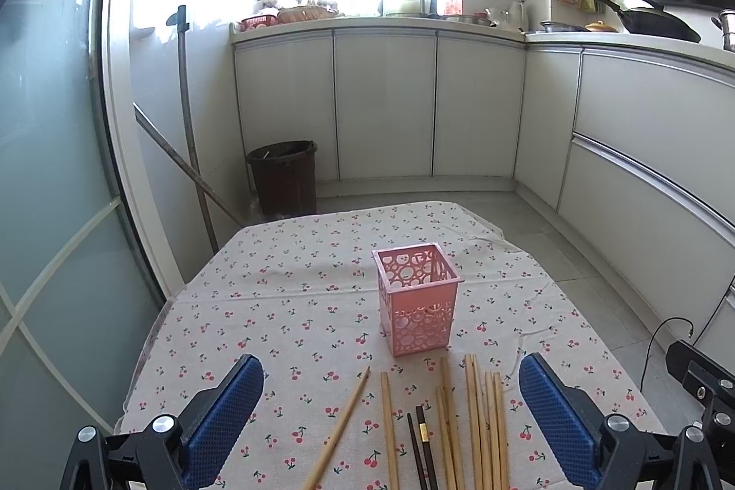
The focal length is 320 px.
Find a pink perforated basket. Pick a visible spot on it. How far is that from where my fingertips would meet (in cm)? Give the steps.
Where the fingertips would meet: at (391, 353), depth ≈ 13.1 cm
Pink perforated basket: at (422, 316), depth ≈ 32.4 cm
Forward = object depth - fingertip depth = 32.4 - 13.1 = 19.3 cm
Right of the fingertips ≈ 3.2 cm
Down from the fingertips ≈ 1.2 cm
Distance = √(forward² + right² + down²) = √(19.3² + 3.2² + 1.2²) = 19.6 cm
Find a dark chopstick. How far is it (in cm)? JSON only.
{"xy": [422, 483], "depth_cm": 23.2}
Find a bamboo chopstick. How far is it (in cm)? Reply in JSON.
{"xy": [331, 446], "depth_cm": 26.1}
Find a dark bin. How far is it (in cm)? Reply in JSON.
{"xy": [283, 167], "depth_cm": 96.7}
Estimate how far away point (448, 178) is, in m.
1.378
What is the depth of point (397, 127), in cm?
120.8
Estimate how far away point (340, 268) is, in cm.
48.5
